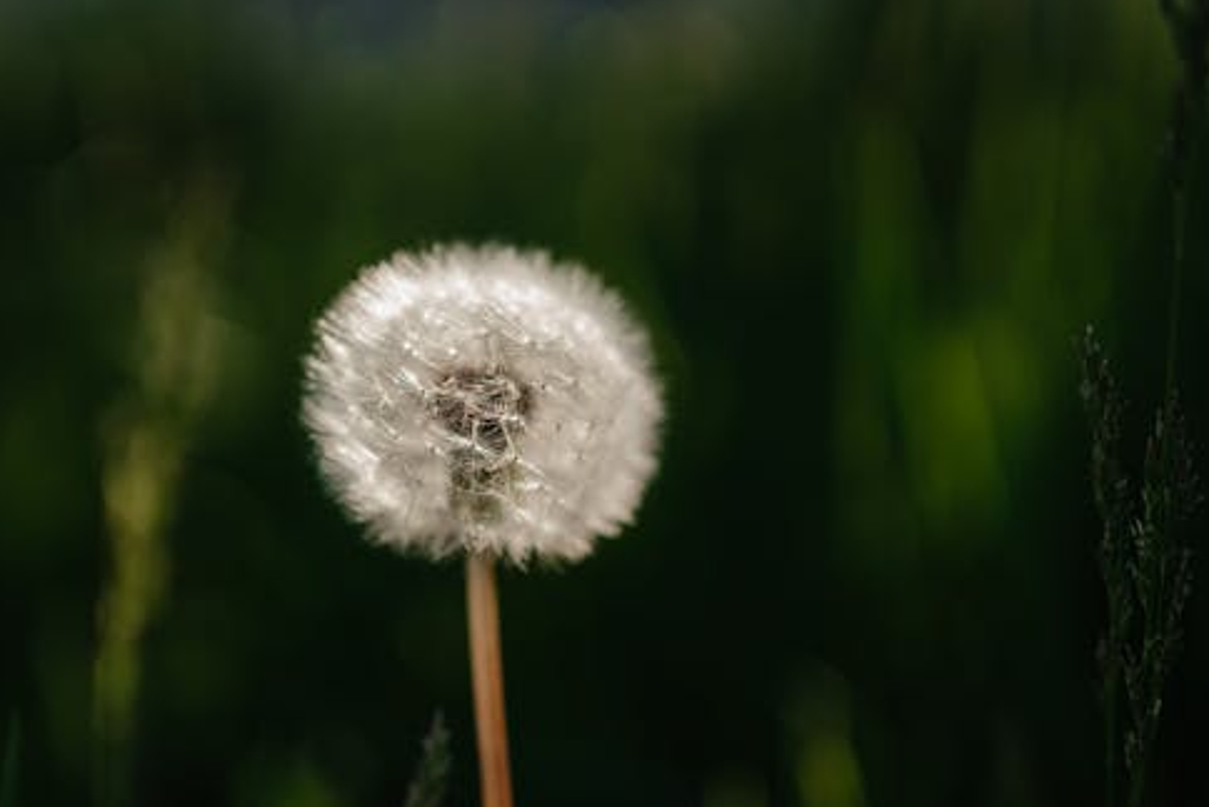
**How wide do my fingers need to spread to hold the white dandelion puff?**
That'd be about 4.5 cm.

